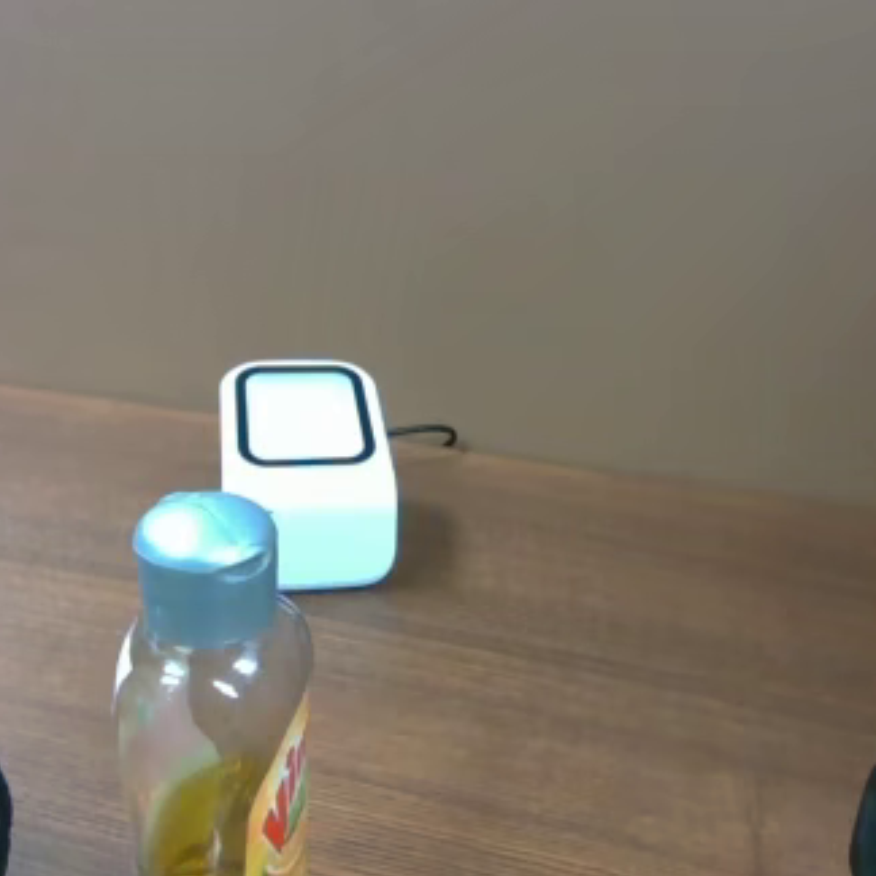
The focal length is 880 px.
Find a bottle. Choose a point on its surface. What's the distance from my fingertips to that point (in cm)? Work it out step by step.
Where the fingertips would meet: pixel (430, 806), depth ≈ 9.5 cm
Bottle: pixel (220, 652), depth ≈ 19.4 cm
Forward = object depth - fingertip depth = 19.4 - 9.5 = 9.9 cm
Right of the fingertips ≈ -4.7 cm
Down from the fingertips ≈ 0.3 cm
Total distance = √(forward² + right² + down²) = √(9.9² + (-4.7)² + 0.3²) = 11.0 cm
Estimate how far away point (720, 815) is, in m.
0.34
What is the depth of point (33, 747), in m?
0.35
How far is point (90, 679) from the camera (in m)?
0.39
